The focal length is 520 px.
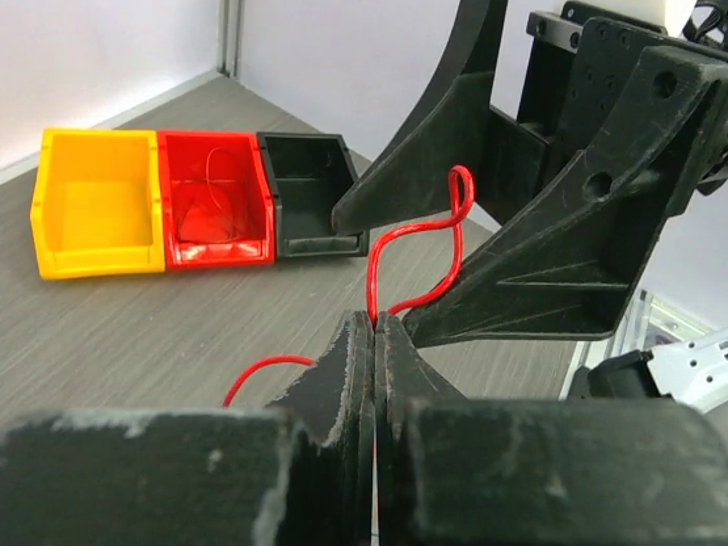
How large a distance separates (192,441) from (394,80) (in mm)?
811

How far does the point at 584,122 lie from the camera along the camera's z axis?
0.186 m

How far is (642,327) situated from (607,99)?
66.4cm

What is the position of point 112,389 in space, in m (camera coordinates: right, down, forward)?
(-0.244, 0.112, 0.508)

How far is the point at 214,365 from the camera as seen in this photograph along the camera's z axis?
548 mm

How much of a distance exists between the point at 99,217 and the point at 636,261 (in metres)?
0.628

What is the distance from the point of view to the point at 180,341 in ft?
1.822

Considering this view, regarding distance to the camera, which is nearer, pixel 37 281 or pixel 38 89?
pixel 37 281

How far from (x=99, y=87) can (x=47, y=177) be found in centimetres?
22.2

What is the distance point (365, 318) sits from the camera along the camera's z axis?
13.5cm

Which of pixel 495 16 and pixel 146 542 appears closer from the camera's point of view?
pixel 146 542

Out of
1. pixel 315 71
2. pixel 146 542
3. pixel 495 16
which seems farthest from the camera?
pixel 315 71

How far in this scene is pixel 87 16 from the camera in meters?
0.648

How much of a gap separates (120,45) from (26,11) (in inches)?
5.63

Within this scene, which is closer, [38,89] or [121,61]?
[38,89]

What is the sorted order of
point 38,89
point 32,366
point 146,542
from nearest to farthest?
point 146,542 → point 32,366 → point 38,89

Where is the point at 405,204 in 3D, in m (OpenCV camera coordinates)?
(0.020, -0.033, 0.245)

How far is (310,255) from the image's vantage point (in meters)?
0.636

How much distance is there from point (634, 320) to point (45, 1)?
0.868 m

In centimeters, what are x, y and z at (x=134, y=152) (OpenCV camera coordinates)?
(-28.6, -15.0, 64.6)

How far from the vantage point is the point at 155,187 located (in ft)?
1.931

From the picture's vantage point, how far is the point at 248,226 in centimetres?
68.5

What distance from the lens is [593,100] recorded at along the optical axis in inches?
7.11
